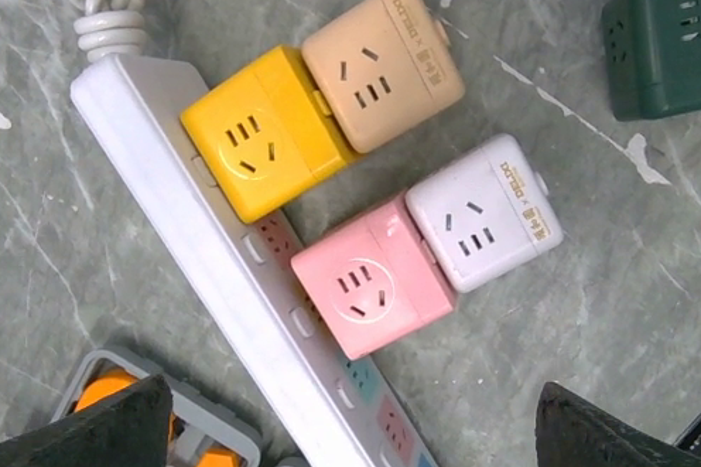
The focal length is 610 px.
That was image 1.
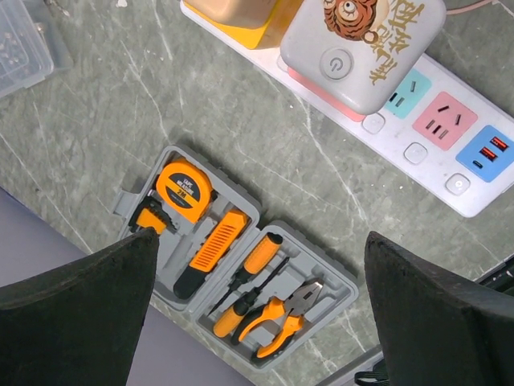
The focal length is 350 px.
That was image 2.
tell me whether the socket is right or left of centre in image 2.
Right.
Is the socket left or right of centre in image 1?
Left.
